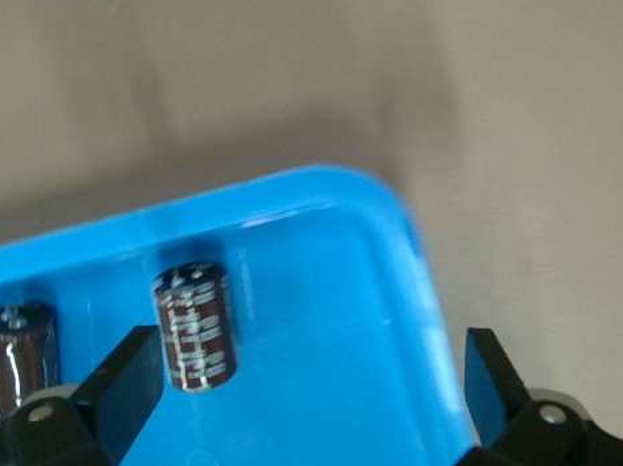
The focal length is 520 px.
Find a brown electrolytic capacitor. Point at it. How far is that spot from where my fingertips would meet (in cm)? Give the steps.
Where the fingertips would meet: at (314, 355), depth ≈ 16.4 cm
Brown electrolytic capacitor: at (192, 301), depth ≈ 20.2 cm
Forward = object depth − fingertip depth = 20.2 − 16.4 = 3.8 cm
Right of the fingertips ≈ -5.0 cm
Down from the fingertips ≈ -0.7 cm
Straight-line distance = √(forward² + right² + down²) = √(3.8² + (-5.0)² + (-0.7)²) = 6.3 cm
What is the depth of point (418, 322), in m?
0.195
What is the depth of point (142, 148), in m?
0.220
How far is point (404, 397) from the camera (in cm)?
23.6
